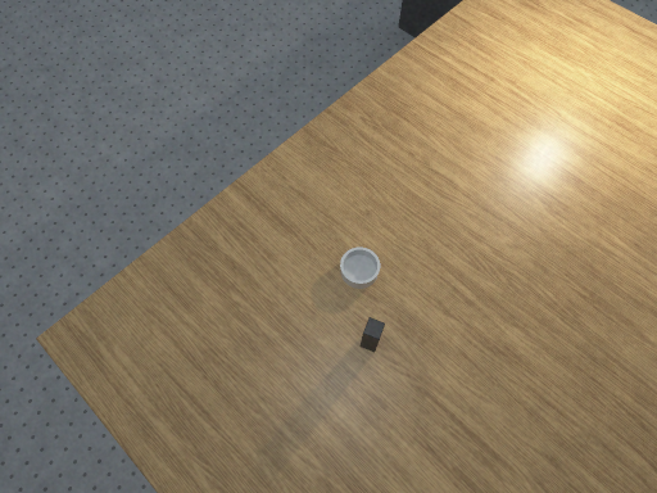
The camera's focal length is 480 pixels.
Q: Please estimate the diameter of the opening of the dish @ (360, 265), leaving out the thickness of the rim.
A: 48 mm.
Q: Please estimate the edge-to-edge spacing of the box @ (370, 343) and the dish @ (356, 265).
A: 61 mm.
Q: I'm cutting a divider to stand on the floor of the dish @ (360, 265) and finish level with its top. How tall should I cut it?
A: 16 mm.
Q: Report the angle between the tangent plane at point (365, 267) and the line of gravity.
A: 90°.
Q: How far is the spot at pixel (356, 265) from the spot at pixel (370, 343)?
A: 125 mm.
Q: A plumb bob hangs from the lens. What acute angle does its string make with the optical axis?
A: 27°.
